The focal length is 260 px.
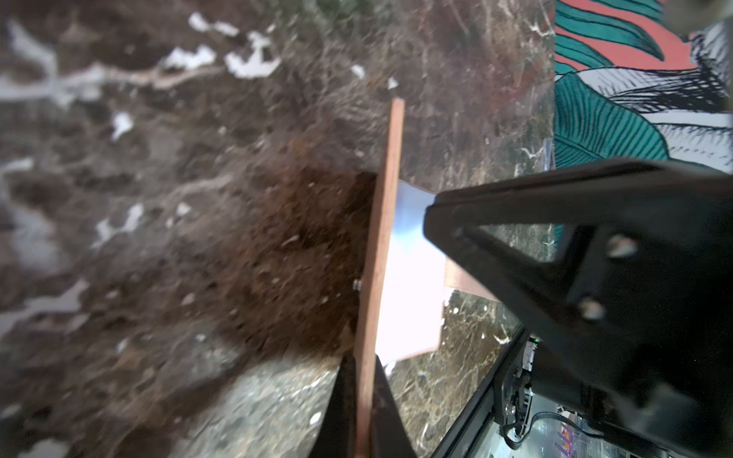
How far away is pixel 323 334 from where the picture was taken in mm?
124

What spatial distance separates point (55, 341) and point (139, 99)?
65 millimetres

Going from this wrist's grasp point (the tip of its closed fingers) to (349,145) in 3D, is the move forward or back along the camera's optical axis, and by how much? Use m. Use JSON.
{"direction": "forward", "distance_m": 0.036}

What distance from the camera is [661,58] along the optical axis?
0.405 meters

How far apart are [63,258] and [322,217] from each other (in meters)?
0.082

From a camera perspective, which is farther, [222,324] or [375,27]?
[375,27]

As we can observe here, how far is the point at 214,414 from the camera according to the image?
0.092 metres

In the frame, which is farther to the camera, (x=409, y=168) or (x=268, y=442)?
(x=409, y=168)

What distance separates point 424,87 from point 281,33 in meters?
0.105

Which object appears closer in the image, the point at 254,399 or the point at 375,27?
the point at 254,399

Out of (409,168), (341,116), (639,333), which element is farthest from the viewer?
(409,168)

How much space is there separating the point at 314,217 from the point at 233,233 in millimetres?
36

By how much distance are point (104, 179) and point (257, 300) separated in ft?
0.193

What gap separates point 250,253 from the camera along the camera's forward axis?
9.9cm

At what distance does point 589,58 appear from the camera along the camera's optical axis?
46.1cm

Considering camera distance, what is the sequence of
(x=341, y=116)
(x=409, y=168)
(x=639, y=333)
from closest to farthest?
(x=639, y=333) < (x=341, y=116) < (x=409, y=168)

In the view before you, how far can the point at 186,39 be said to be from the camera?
0.270ft

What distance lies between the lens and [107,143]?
0.071 m

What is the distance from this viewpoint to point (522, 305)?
8.5 centimetres

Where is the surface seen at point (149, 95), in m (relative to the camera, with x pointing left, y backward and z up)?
(0.063, -0.077, 0.036)

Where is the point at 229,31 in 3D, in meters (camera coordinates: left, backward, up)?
(0.046, -0.091, 0.063)

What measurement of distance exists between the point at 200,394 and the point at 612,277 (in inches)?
5.23

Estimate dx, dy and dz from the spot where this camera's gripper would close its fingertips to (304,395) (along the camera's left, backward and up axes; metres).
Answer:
(0.025, -0.022, -0.024)

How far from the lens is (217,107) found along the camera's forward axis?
0.293 feet

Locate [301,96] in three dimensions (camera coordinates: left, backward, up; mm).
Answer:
(25, -112, 51)

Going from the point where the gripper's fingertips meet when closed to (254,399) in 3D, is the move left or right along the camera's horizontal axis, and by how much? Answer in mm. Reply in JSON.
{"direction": "left", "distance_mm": 42}

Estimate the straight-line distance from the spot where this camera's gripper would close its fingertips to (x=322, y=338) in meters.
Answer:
0.033
